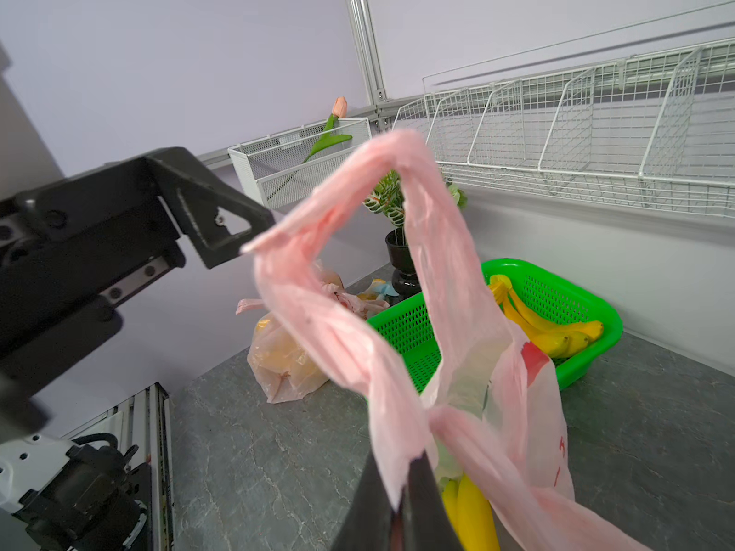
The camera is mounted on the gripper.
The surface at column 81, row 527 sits thirty-eight centimetres from the camera.
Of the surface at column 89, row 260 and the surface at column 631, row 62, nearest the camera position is the surface at column 89, row 260.
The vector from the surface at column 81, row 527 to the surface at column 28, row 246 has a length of forty-two centimetres.
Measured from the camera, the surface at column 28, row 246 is thirteen centimetres away.
